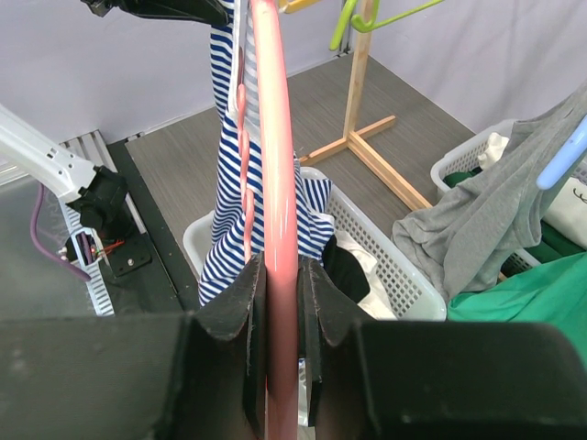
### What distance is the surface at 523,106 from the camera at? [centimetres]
71.0 centimetres

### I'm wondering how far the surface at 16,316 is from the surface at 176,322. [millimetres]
740 millimetres

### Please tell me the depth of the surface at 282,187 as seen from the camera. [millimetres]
124 millimetres

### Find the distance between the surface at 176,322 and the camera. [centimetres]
3.5 centimetres

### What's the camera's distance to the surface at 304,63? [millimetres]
1040 millimetres

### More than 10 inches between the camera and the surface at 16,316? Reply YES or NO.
YES

